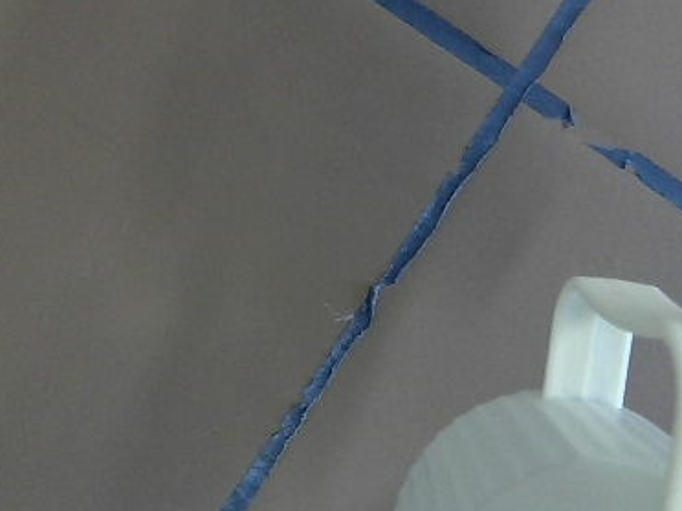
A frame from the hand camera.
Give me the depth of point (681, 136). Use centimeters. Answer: 36.7 cm
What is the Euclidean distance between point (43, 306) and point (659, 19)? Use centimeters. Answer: 29.1 cm
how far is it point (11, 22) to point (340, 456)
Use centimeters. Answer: 23.4 cm
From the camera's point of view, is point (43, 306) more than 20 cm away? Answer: yes
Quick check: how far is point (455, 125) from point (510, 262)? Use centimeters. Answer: 6.6 cm
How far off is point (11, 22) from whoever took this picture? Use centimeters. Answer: 34.7 cm
